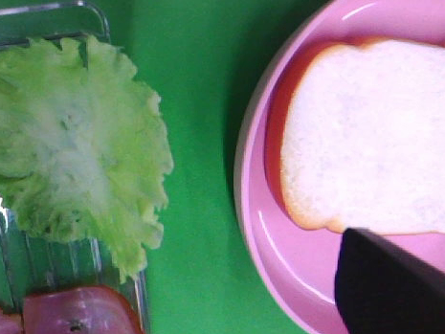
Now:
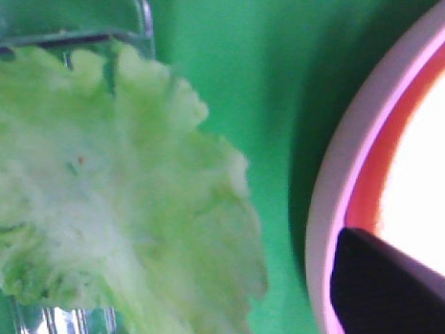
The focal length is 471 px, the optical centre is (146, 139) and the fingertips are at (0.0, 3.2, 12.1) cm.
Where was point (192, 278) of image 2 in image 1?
[136, 176]
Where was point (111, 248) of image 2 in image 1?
[91, 181]
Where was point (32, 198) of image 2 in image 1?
[38, 152]
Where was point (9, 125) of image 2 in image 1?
[24, 94]
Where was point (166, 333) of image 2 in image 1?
[125, 225]
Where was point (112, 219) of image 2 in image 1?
[91, 157]
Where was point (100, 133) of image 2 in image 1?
[80, 94]
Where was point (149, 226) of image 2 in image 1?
[112, 153]
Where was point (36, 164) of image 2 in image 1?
[41, 124]
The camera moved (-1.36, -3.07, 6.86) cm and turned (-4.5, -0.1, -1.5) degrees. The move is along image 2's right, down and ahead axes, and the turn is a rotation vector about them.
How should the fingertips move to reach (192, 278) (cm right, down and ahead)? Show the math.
Same point in image 1: (136, 176)
Lens distortion: small
Corrected for the turn = (136, 176) rotated by (4.5, 0.1, 1.5) degrees = (136, 139)
Shift in y = 139 - 278 = -139 px
Pixels from centre = 139 - 139 = 0 px
Depth = (focal length * move down - pixels from centre * move ahead) / shift = (471 * (-3.07) - 0 * 6.86) / (-139) = (-1445.97 - 0) / (-139) = -1445.97 / (-139) = 10.4 cm
Right of the camera = (x - centre x) * depth / focal length = (192 - 146) * 10.4 / 471 = 1.0 cm
Down from the camera = (y - centre y) * depth / focal length = (278 - 139) * 10.4 / 471 = 3.1 cm
Offset = (right, down, depth) - fingertips = (1.0, 3.1, 10.4) - (0.0, 3.2, 12.1) = (1.0, -0.1, -1.7) cm
Is that point where the fingertips would close? yes
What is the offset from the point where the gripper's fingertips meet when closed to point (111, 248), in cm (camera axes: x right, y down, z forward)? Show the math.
Same point in image 1: (91, 181)
Lens distortion: small
Corrected for the turn = (91, 181) rotated by (4.5, 0.1, 1.5) degrees = (91, 142)
Shift in y = 142 - 248 = -106 px
Pixels from centre = 142 - 139 = 3 px
Depth = (focal length * move down - pixels from centre * move ahead) / shift = (471 * (-3.07) - 3 * 6.86) / (-106) = (-1445.97 - 20.58) / (-106) = -1466.55 / (-106) = 13.8 cm
Right of the camera = (x - centre x) * depth / focal length = (111 - 146) * 13.8 / 471 = -1.0 cm
Down from the camera = (y - centre y) * depth / focal length = (248 - 139) * 13.8 / 471 = 3.2 cm
Offset = (right, down, depth) - fingertips = (-1.0, 3.2, 13.8) - (0.0, 3.2, 12.1) = (-1.0, 0.0, 1.7) cm
Is that point where the fingertips would close? no
